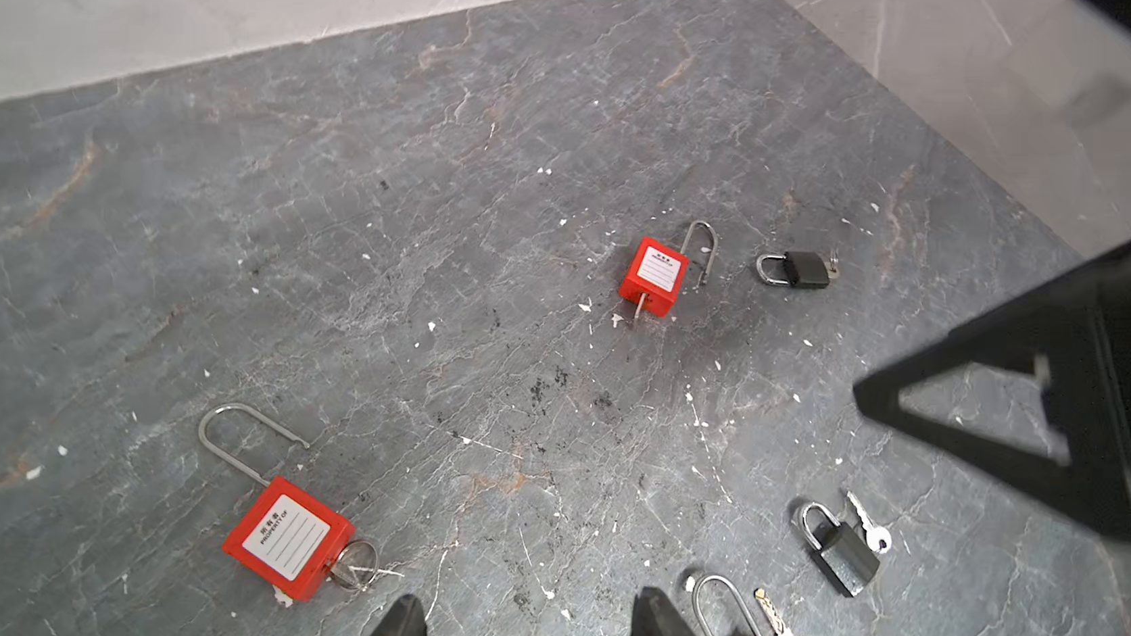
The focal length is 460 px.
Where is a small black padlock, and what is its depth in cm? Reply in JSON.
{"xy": [844, 556], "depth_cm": 27.6}
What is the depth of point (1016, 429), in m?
0.357
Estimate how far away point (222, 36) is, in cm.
37.9
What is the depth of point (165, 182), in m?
0.317
